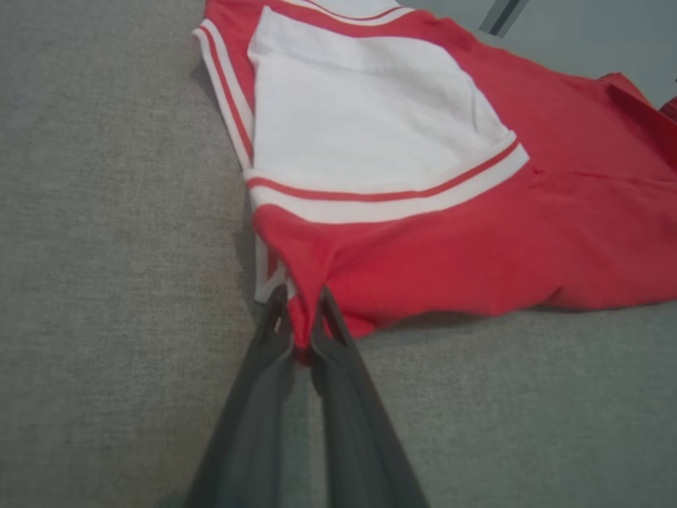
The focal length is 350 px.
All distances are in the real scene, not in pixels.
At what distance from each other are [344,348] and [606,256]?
0.187 meters

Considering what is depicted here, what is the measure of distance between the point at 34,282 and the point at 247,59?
138 millimetres

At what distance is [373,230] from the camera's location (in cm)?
13.3

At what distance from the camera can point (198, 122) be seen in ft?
0.493

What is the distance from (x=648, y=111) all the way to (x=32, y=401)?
1.534 feet

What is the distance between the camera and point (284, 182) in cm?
13.2

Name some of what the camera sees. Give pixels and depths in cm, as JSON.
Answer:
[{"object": "white sleeve", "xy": [364, 113], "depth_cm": 17.2}]

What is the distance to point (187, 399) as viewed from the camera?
0.100 meters

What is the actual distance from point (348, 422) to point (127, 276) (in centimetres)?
8.8

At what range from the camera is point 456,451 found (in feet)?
0.418

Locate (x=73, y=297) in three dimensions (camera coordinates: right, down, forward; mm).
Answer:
(-83, 13, 99)

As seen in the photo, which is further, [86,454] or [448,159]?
[448,159]

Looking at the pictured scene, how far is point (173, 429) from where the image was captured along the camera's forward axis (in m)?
0.096

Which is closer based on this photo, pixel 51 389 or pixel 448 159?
pixel 51 389

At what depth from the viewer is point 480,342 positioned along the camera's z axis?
150 mm

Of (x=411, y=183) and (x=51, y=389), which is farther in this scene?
(x=411, y=183)

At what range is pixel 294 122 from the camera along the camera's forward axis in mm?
154

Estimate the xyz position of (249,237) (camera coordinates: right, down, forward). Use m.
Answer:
(-0.035, -0.006, 0.132)
